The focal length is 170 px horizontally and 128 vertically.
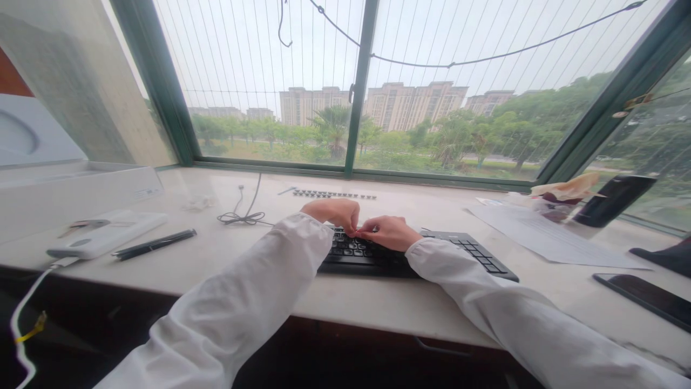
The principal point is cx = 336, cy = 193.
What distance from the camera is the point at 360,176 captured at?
2.892 ft

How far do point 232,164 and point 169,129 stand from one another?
362 mm

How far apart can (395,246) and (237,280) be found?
0.764 feet

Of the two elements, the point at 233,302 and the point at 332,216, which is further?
the point at 332,216

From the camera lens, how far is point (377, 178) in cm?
88.1

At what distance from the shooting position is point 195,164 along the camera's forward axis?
0.981m

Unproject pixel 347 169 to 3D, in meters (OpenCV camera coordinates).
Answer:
(0.054, -0.159, 0.840)

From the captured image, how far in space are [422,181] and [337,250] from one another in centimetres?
75.5

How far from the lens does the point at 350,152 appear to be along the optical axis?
0.789 m

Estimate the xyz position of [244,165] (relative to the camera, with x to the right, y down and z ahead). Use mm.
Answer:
(-522, -213, 946)

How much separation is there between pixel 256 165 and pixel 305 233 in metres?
0.878

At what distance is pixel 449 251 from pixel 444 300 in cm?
9.6

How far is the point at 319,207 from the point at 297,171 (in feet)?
2.328

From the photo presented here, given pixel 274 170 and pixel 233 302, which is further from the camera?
pixel 274 170

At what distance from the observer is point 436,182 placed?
870 mm

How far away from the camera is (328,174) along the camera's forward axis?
35.88 inches

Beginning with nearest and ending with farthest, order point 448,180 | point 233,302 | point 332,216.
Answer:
point 233,302
point 332,216
point 448,180

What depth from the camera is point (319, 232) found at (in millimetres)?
236

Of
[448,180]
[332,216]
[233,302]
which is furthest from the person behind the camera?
[448,180]

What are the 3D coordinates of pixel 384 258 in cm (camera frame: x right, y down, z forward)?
(8.7, 15.4, 30.4)

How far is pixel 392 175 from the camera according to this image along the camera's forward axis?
0.873m

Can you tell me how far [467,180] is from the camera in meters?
0.852
